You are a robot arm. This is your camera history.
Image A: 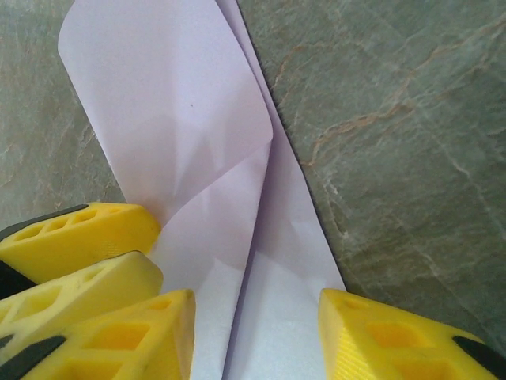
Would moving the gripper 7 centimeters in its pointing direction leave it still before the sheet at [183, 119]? no
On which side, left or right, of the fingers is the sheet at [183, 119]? left
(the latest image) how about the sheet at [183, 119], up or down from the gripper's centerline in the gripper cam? up
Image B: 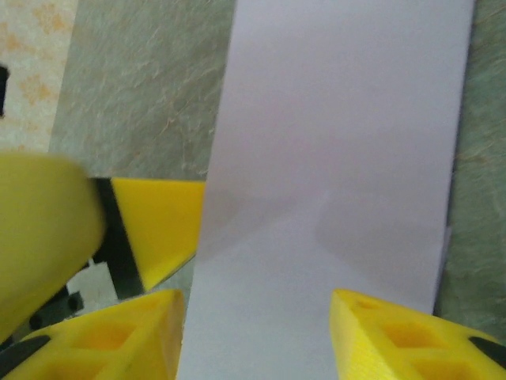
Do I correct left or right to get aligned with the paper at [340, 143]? right
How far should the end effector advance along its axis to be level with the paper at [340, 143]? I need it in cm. approx. 6.3 centimeters
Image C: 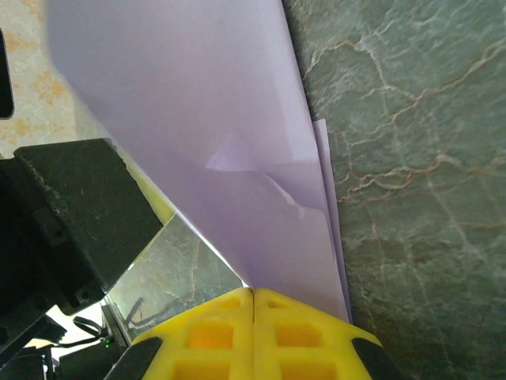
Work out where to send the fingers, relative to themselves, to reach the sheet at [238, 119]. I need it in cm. 0.7 centimeters to the left; 4.7 centimeters up; 3.7 centimeters forward
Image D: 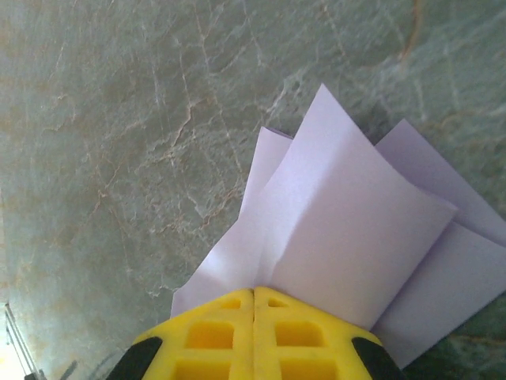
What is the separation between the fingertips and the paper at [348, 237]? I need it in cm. approx. 4.0 centimeters
